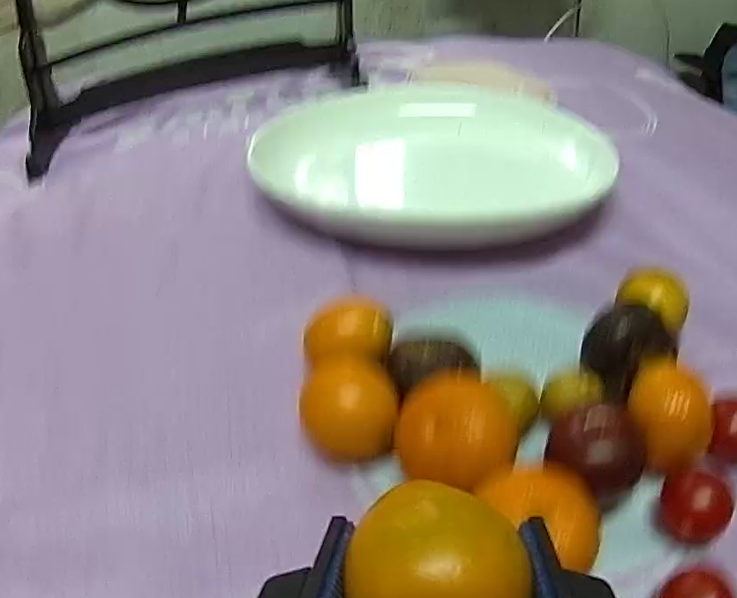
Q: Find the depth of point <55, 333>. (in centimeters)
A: About 26.8 centimeters.
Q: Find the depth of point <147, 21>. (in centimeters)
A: About 97.1 centimeters.
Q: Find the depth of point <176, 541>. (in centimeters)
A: About 17.5 centimeters.
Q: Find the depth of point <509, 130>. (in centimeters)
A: About 43.1 centimeters.
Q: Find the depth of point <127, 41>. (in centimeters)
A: About 47.7 centimeters.
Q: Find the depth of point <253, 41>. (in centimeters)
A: About 106.5 centimeters.
